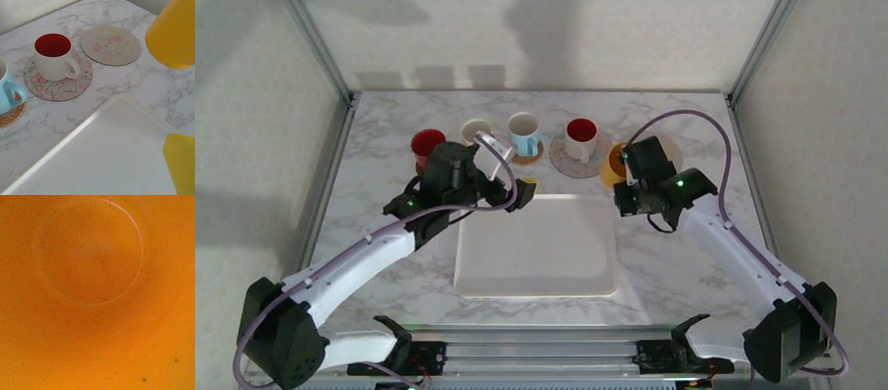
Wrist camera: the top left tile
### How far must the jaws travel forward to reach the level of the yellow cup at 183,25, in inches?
5.2 in.

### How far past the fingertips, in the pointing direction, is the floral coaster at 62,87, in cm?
Looks like 28.8 cm.

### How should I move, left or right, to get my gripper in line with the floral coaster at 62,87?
Left!

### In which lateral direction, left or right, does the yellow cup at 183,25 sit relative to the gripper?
Right.

